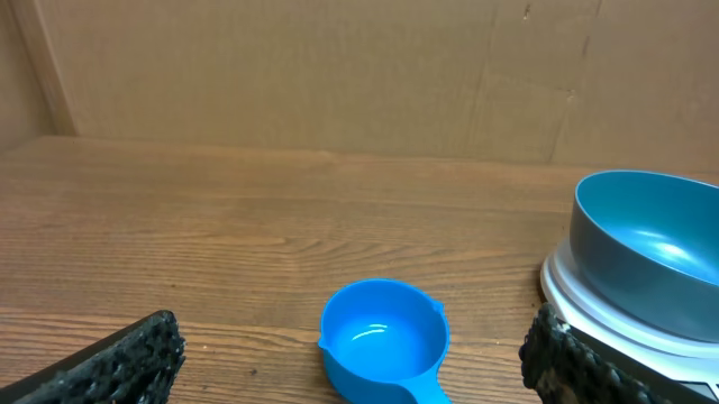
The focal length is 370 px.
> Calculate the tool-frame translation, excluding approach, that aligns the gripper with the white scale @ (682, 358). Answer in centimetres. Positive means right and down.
(23.4, 14.5)
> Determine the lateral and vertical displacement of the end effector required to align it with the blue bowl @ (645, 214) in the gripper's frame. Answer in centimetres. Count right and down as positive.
(27.7, 9.3)
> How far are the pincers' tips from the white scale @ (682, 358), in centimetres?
29.9
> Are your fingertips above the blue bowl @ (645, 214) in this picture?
no
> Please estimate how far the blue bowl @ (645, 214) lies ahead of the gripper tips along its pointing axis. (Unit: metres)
0.241
